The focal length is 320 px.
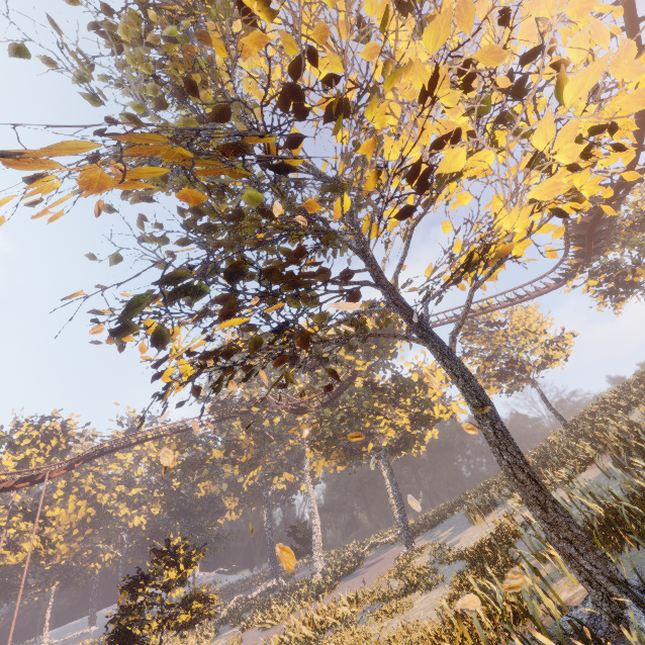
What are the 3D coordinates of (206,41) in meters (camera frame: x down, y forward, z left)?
(-4.48, 5.16, 1.85)

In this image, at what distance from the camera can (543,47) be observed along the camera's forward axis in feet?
14.3

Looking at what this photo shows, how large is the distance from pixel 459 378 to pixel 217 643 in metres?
34.5

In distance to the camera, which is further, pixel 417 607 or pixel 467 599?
pixel 417 607

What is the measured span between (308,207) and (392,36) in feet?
16.5

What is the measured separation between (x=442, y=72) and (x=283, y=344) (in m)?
5.79

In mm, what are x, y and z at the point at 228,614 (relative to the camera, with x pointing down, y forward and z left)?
(34167, 37914, 10955)

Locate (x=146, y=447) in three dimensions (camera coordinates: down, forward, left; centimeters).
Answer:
(2458, 6373, 3474)

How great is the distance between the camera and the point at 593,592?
201 inches

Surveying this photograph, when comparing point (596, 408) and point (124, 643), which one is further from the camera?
point (596, 408)

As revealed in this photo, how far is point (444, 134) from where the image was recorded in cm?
465

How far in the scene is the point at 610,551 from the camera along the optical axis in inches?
274

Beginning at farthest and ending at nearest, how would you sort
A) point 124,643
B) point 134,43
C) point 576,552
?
point 124,643
point 134,43
point 576,552

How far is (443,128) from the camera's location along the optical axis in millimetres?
4773

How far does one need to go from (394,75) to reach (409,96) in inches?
15.7

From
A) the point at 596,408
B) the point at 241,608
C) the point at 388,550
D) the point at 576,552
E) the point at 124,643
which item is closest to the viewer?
the point at 576,552

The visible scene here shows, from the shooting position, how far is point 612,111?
16.3ft

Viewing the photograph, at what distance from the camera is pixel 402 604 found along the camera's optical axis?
13237 mm

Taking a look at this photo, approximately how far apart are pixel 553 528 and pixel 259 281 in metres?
6.23

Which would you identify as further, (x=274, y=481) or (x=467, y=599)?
(x=274, y=481)

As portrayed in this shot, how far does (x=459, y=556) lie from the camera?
50.6 ft

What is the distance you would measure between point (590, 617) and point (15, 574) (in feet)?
265

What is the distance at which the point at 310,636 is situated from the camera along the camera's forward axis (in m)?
16.2
